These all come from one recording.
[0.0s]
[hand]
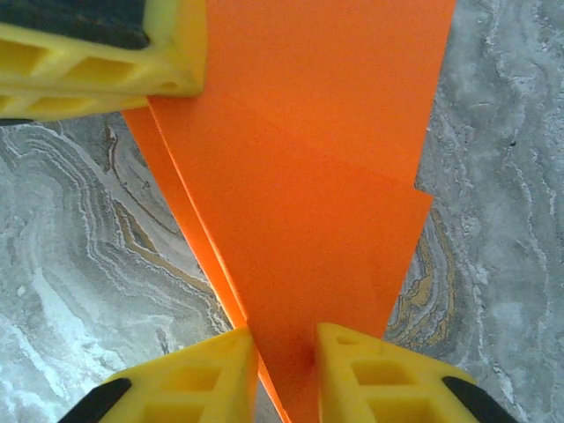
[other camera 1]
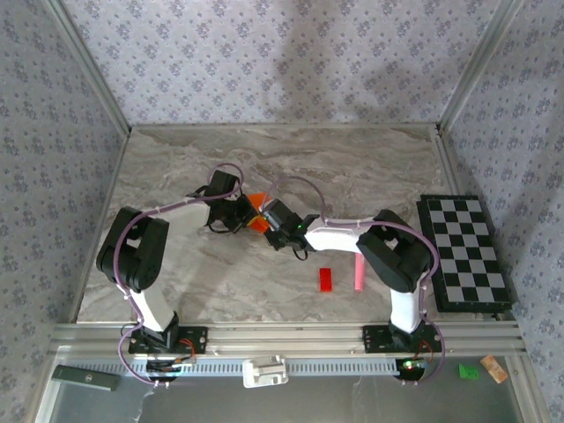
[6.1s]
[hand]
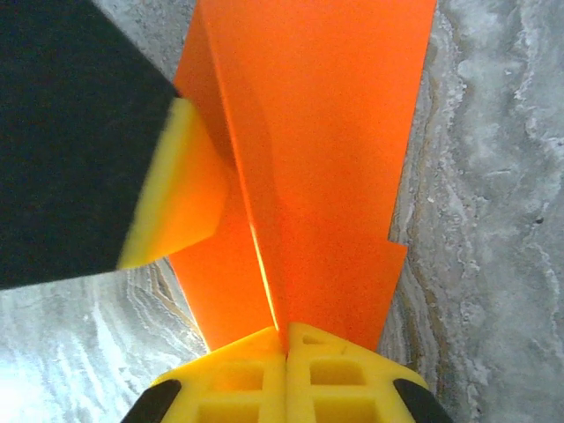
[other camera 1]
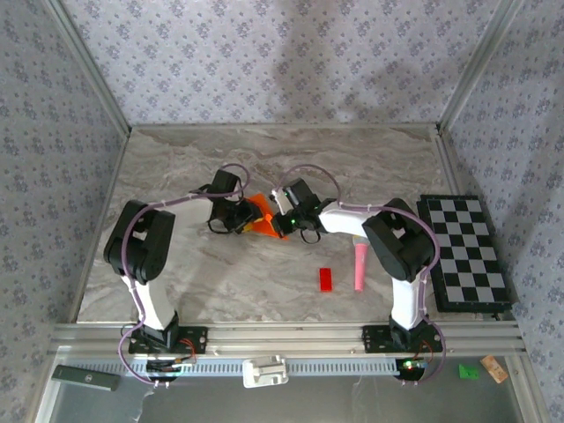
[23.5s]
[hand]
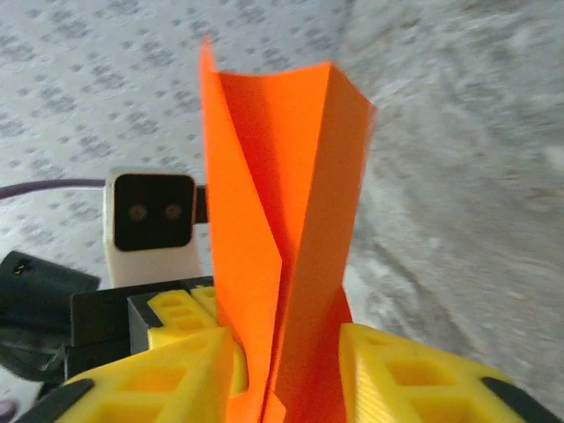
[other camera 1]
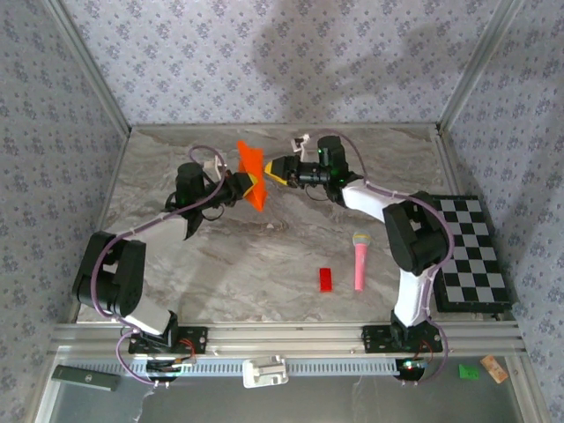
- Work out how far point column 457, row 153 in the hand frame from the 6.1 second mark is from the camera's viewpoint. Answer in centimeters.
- roughly 10.4 cm
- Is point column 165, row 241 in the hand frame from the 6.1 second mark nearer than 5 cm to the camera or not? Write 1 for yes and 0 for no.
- 0
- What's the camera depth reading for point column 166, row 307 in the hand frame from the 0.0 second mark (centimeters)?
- roughly 10.5 cm
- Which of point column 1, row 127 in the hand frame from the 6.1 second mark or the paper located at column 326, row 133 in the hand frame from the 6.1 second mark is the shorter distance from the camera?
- point column 1, row 127 in the hand frame from the 6.1 second mark
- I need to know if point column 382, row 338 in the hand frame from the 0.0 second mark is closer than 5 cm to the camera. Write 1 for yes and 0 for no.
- 0
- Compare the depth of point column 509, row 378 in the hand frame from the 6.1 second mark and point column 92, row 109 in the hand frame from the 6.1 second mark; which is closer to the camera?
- point column 92, row 109 in the hand frame from the 6.1 second mark
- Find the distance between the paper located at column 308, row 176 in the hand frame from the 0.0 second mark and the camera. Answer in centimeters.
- roughly 10.2 cm
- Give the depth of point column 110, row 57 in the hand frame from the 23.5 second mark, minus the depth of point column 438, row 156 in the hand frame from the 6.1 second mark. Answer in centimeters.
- 44.4 cm
